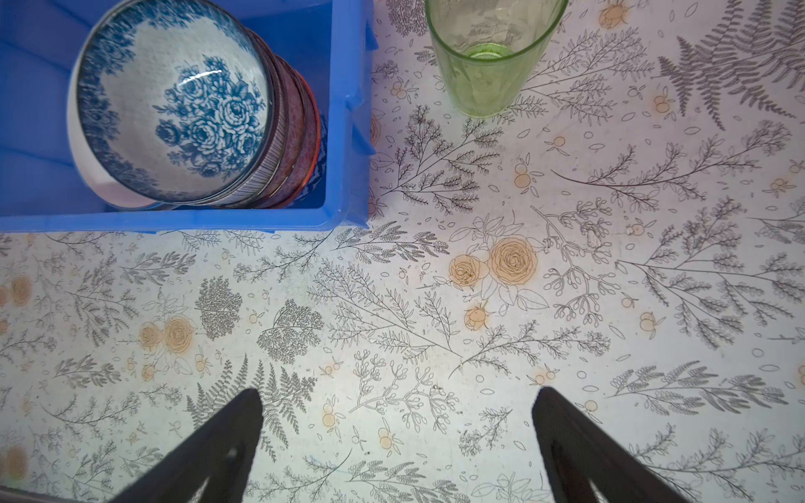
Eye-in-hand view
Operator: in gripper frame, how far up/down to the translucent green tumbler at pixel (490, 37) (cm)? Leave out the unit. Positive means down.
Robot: -13.0
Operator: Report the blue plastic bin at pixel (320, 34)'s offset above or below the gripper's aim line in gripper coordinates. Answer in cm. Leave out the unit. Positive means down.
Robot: -13.8
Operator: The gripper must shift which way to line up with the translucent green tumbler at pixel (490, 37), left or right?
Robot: right
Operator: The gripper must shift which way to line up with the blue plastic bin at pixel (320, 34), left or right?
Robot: left
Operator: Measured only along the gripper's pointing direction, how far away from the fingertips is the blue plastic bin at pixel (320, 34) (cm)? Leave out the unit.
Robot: 29.1
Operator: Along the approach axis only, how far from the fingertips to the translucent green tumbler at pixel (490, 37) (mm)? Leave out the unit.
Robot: 246
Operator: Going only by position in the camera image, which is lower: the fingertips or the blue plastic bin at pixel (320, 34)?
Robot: the fingertips
